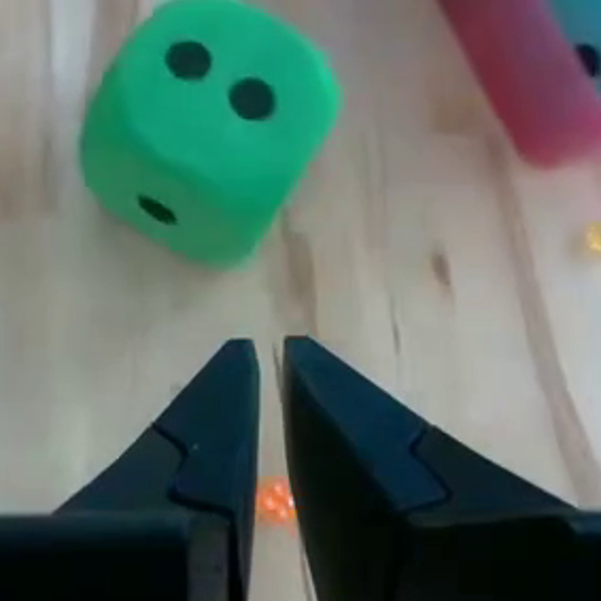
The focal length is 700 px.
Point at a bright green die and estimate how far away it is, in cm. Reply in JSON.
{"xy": [213, 107], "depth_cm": 24.4}
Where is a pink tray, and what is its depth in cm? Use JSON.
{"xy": [563, 122], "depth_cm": 30.9}
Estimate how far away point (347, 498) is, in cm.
7.4
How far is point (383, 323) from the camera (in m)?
0.309
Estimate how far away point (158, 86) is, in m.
0.244
